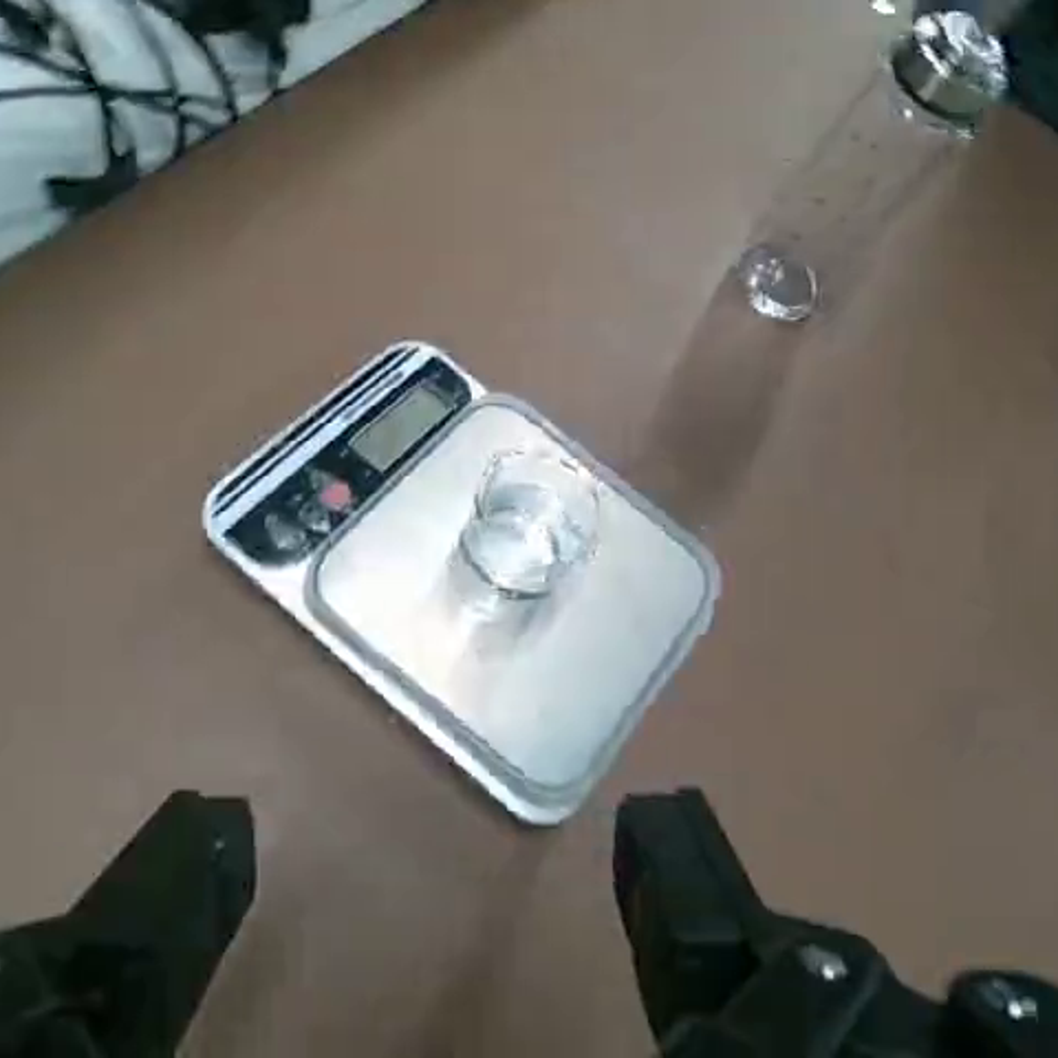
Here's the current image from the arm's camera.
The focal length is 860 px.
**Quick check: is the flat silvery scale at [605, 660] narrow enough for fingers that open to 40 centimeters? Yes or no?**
yes

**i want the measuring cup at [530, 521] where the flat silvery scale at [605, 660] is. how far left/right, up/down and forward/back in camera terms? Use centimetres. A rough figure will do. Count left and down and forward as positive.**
(-3, +6, -2)

